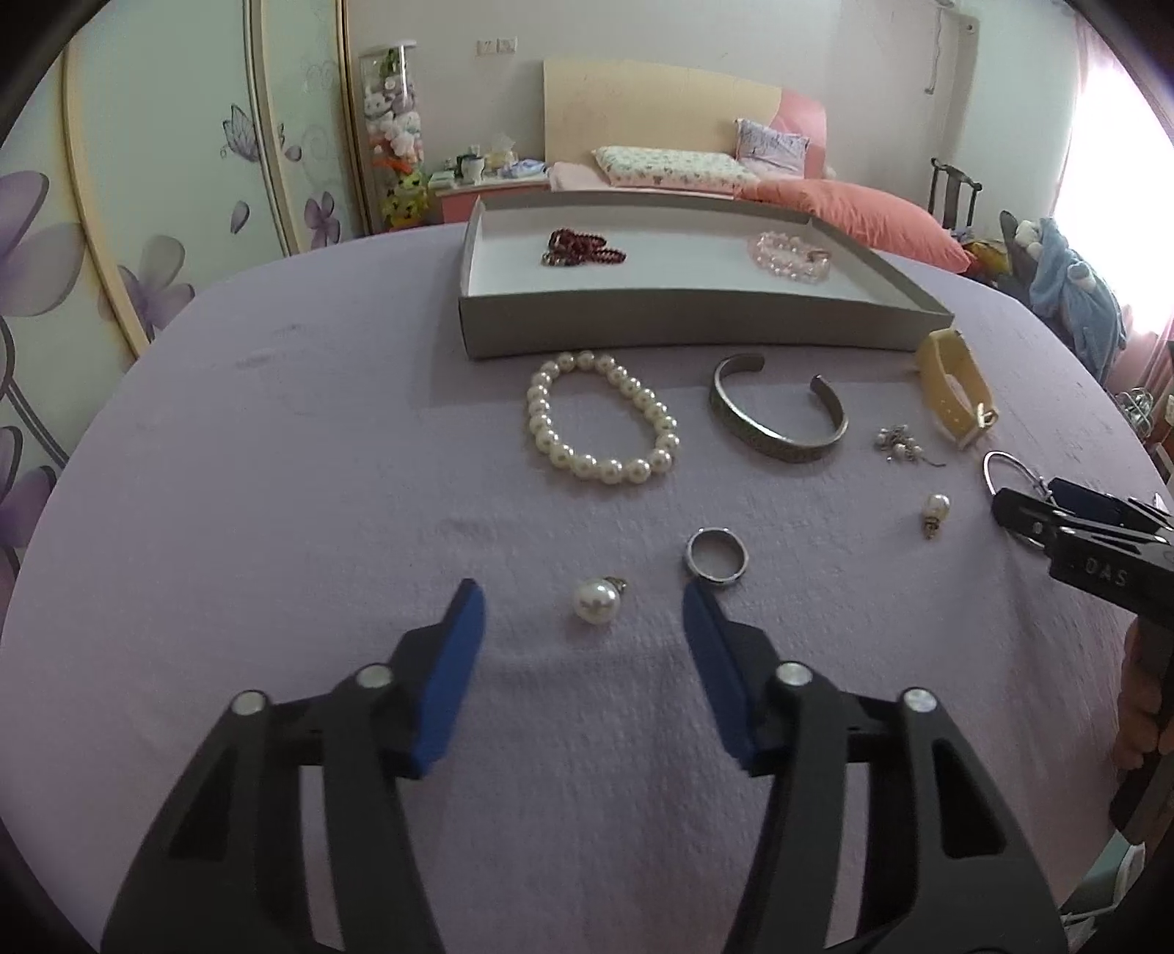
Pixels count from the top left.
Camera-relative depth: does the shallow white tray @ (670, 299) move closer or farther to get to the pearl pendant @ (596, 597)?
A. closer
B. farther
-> A
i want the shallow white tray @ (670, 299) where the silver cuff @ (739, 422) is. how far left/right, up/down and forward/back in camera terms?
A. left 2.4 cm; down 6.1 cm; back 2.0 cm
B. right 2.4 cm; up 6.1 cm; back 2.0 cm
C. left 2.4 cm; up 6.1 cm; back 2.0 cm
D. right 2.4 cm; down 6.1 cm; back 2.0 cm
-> D
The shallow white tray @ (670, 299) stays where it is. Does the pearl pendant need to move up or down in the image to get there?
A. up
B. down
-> A
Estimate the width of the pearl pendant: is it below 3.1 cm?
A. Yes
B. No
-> A
